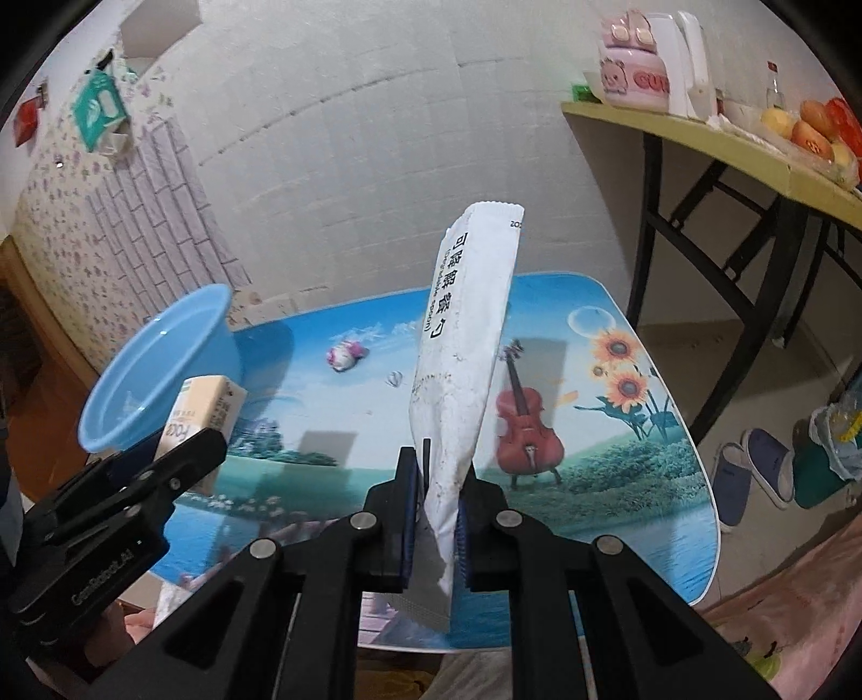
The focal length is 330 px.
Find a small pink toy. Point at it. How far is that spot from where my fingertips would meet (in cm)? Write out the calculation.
Where the fingertips would meet: pixel (435, 459), depth ≈ 12.9 cm
Small pink toy: pixel (342, 356), depth ≈ 30.3 cm
Ahead = object depth - fingertip depth = 30.3 - 12.9 = 17.4 cm
Right of the fingertips ≈ -8.5 cm
Down from the fingertips ≈ -4.9 cm
Total distance = sqrt(ahead^2 + right^2 + down^2) = sqrt(17.4^2 + (-8.5)^2 + (-4.9)^2) = 20.0 cm
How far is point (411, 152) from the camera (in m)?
0.607
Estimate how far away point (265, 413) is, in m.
0.292
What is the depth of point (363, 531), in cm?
6.9
